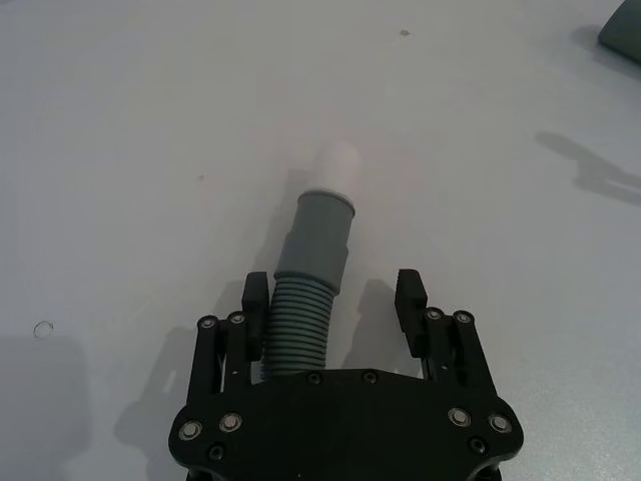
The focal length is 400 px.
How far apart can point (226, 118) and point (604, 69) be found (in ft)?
0.799

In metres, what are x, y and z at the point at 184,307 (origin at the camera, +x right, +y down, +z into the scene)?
(-0.049, 0.024, 0.143)

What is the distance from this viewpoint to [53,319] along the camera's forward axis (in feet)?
0.444

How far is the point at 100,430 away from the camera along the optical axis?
0.122 metres

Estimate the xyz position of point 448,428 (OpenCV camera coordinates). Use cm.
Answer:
(3.3, 4.7, 9.9)

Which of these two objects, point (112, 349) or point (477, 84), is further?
point (477, 84)

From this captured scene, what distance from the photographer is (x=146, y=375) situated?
132 mm

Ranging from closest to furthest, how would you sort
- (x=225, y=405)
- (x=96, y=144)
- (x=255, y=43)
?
(x=225, y=405), (x=96, y=144), (x=255, y=43)

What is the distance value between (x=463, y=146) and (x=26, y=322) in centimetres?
19.9

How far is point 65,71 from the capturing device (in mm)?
183

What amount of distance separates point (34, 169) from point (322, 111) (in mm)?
127

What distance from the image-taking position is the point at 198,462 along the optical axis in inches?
3.59

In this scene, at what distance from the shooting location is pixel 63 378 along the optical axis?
0.420 ft

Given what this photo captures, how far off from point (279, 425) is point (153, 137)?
5.27 inches

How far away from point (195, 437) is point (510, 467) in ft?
0.358

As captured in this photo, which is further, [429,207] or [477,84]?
[477,84]

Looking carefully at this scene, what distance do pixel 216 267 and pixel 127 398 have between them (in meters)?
0.053

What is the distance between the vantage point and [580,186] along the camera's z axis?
0.657ft

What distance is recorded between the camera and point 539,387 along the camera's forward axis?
15.0 cm

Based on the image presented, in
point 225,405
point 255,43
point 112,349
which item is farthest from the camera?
point 255,43

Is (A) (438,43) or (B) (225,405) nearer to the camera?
(B) (225,405)

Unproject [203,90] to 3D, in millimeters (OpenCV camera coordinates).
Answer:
(-56, -73, 189)

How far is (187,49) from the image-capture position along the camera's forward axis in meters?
0.200
